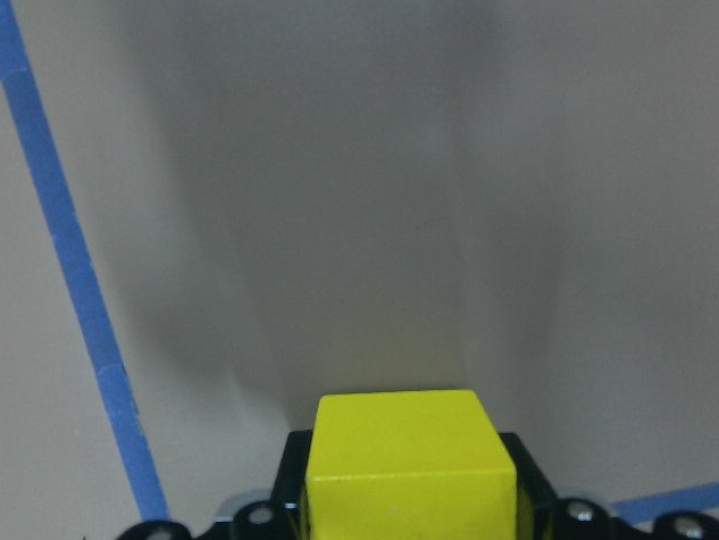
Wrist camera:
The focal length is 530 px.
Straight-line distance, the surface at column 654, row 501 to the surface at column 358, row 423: 4.5 in.
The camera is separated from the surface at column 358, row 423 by 5.8 in.
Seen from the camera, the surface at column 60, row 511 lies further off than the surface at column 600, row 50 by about 1.0 in.
